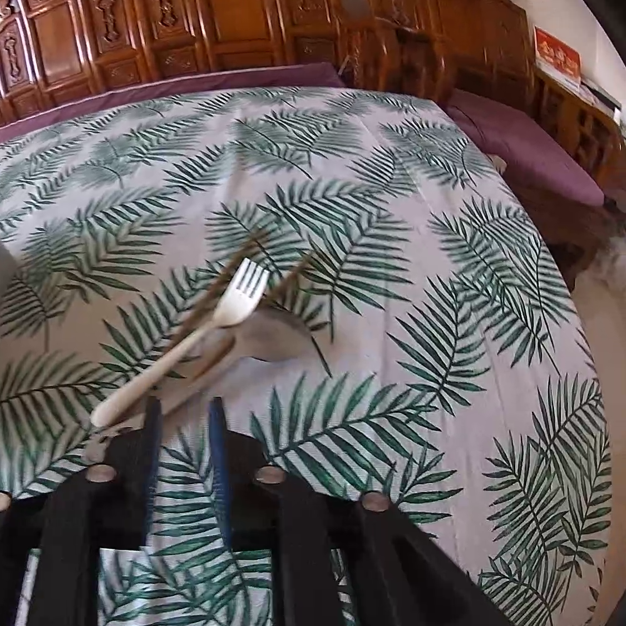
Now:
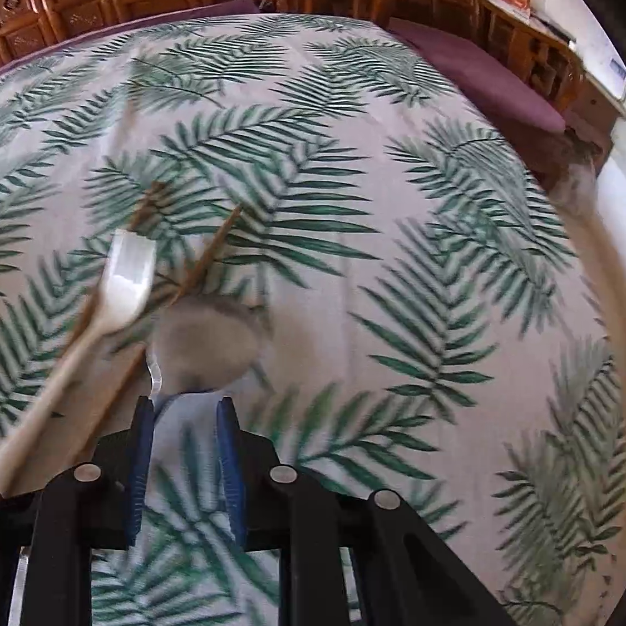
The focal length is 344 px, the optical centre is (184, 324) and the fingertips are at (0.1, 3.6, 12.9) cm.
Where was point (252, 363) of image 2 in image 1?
[320, 355]
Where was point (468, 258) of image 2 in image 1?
[477, 307]
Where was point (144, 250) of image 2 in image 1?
[258, 277]
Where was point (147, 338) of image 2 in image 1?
[236, 332]
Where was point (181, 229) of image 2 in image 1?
[278, 266]
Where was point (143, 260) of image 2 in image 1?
[256, 283]
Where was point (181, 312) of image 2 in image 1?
[260, 319]
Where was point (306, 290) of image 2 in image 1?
[359, 316]
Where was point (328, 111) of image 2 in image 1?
[388, 189]
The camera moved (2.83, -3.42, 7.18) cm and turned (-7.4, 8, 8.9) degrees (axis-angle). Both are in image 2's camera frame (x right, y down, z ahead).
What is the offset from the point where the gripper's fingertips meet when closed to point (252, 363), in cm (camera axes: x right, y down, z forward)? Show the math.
In image 1: (320, 355)
Lens distortion: small
With the camera's turn undone = (320, 355) rotated by (7.4, -8, -8.9) degrees = (267, 293)
Parallax in y = 293 − 363 = -70 px
Pixels from centre = 293 − 324 = -31 px
Depth = (focal length × move down − pixels from centre × move ahead) / parallax = (344 × (-3.42) − (-31) × 7.18) / (-70) = (-1176.48 − (-222.58)) / (-70) = -953.9 / (-70) = 13.6 cm
Right of the camera = (x − centre x) × depth / focal length = (252 − 184) × 13.6 / 344 = 2.7 cm
Down from the camera = (y − centre y) × depth / focal length = (363 − 324) × 13.6 / 344 = 1.5 cm
Offset = (right, down, depth) − fingertips = (2.7, 1.5, 13.6) − (0.1, 3.6, 12.9) = (2.6, -2.1, 0.7) cm
Between the fingers? no
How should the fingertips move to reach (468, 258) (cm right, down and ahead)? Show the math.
In image 1: (477, 307)
Lens distortion: too large to triangulate
Depth by eye ≈ 14.0 cm
Right of the camera ≈ 15.9 cm
Down from the camera ≈ -3.7 cm
Offset = (right, down, depth) − fingertips = (15.9, -3.7, 14.0) − (0.1, 3.6, 12.9) = (15.8, -7.3, 1.1) cm
Between the fingers? no
